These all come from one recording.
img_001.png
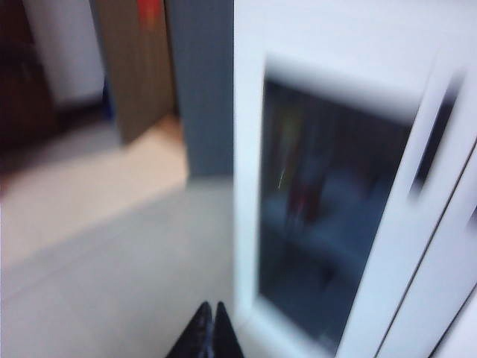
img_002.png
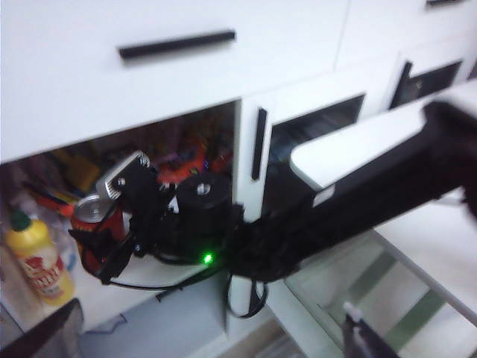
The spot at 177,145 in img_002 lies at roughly 0.89 m from the camera.
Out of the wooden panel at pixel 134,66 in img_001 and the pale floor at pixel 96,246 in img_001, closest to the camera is the pale floor.
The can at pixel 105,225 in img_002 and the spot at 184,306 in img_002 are 0.76 m apart.
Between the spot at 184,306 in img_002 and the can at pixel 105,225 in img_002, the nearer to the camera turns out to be the can at pixel 105,225 in img_002.
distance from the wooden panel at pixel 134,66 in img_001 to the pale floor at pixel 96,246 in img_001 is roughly 1.04 m
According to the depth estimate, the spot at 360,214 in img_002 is 0.31 m from the camera.
